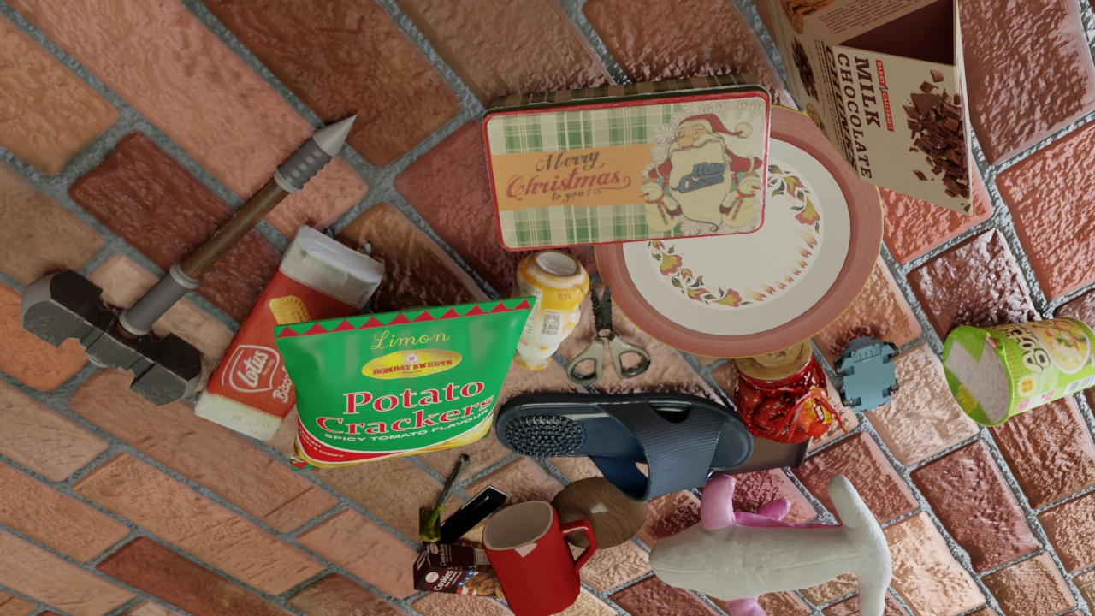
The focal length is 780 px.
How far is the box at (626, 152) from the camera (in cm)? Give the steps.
Endpoints: (489, 174), (768, 152)
Real size ≈ 20.9 cm
Size in pixels = √((768 − 489)² + (174 − 152)²) = 280 px
Depth = focal length × real size ÷ size in pixels = 780 × 20.9 ÷ 280 = 58.2 cm
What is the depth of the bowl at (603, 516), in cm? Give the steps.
Endpoints: (551, 504), (648, 504)
Real size ≈ 11.0 cm
Size in pixels = 648 − 551 = 97 px
Depth = focal length × real size ÷ size in pixels = 780 × 11.0 ÷ 97 = 88.5 cm
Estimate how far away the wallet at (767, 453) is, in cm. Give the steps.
Endpoints: (717, 472), (802, 462)
Real size ≈ 9.2 cm
Size in pixels = √((802 − 717)² + (472 − 462)²) = 86 px
Depth = focal length × real size ÷ size in pixels = 780 × 9.2 ÷ 86 = 83.4 cm
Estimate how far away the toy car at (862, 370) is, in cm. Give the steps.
Endpoints: (865, 336), (865, 410)
Real size ≈ 7.3 cm
Size in pixels = 410 − 336 = 74 px
Depth = focal length × real size ÷ size in pixels = 780 × 7.3 ÷ 74 = 76.9 cm
